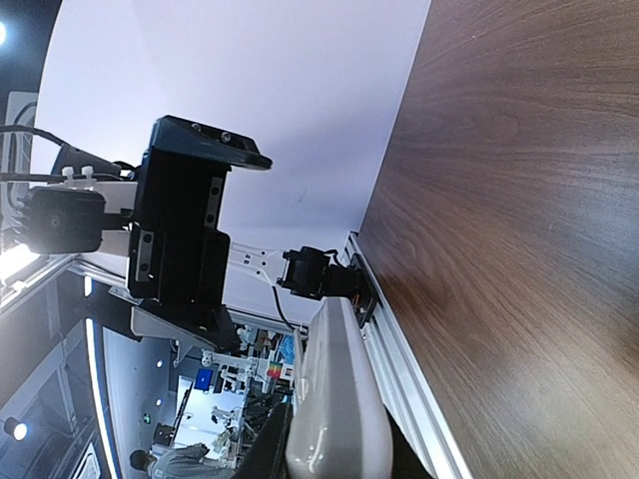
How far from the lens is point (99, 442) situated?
3.61m

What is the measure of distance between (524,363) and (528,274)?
2.66 inches

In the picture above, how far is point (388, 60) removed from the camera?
689 millimetres

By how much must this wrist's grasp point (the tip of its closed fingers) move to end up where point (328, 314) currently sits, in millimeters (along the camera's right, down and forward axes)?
(0, -25, 37)

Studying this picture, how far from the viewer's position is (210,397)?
146.49 inches

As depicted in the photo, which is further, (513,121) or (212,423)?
(212,423)

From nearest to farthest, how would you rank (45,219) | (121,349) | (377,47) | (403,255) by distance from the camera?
1. (45,219)
2. (403,255)
3. (377,47)
4. (121,349)

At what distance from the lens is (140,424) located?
13.824ft

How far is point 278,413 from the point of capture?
0.270 feet

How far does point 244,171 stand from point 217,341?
0.64 meters

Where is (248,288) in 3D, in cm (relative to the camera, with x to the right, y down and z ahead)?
(-19.4, 13.1, 84.6)

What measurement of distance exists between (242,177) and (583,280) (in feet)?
2.30

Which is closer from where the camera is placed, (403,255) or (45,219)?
(45,219)

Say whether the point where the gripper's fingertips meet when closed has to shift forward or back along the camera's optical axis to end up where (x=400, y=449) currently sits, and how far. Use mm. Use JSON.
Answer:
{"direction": "back", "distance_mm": 27}

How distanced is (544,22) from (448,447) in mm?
413

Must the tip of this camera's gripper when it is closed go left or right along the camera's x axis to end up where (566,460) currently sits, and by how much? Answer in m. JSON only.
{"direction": "right", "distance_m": 0.143}

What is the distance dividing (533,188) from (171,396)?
5.26m

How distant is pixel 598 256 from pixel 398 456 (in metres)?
0.19

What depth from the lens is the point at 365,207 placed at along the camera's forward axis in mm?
794

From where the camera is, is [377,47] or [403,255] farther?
[377,47]

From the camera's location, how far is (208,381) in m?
3.84

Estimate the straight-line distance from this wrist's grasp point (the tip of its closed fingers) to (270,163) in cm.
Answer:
11.6

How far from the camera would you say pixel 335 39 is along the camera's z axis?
2.201 feet

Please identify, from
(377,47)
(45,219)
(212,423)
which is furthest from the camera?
(212,423)

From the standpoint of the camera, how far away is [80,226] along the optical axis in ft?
0.51

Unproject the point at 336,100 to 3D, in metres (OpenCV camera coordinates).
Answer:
(0.028, -0.305, 0.713)

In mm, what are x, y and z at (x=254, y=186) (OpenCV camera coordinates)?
(-161, -118, 762)
